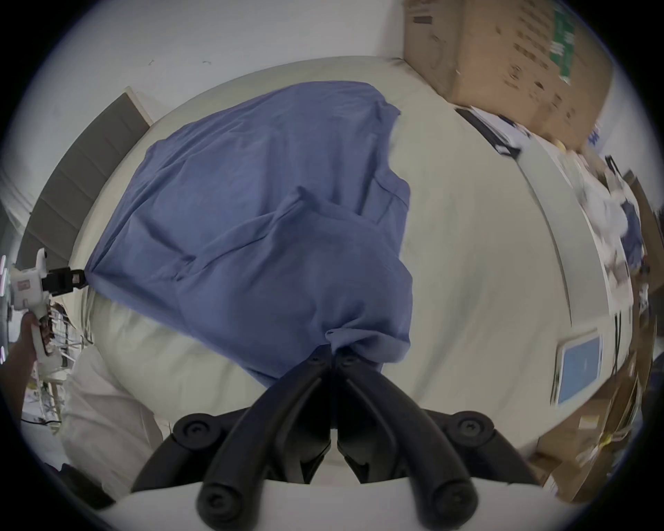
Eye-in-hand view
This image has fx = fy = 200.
From where the picture was taken, point (x=257, y=194) is about 19.3 centimetres away.
For point (x=180, y=343) versus point (x=369, y=99), closer to the camera is point (x=180, y=343).
By my estimate, point (x=403, y=201) is 18.0 centimetres from the camera.
The picture puts point (x=440, y=185) at a depth of 18.6 centimetres.
From the camera's viewpoint, the farther of point (x=188, y=244) and point (x=407, y=273) is point (x=188, y=244).
As the crow flies, point (x=188, y=244) to point (x=180, y=343) is 10.6 centimetres.
